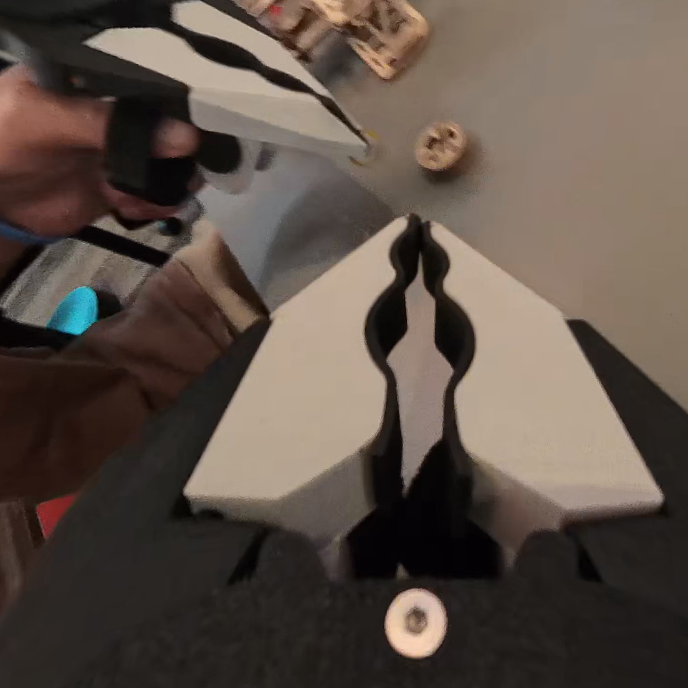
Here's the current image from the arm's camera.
Of the pair the surface at (x=86, y=76) and the surface at (x=1, y=557), the one farther out is the surface at (x=1, y=557).
The distance from the surface at (x=683, y=477) to the surface at (x=86, y=76) is 20 centimeters.
distance from the surface at (x=625, y=64) to the surface at (x=212, y=94) is roughly 17 centimeters
Looking at the surface at (x=449, y=356) and the surface at (x=348, y=216), the camera sits closer to the surface at (x=449, y=356).
The camera is separated from the surface at (x=625, y=64) by 18 centimeters.
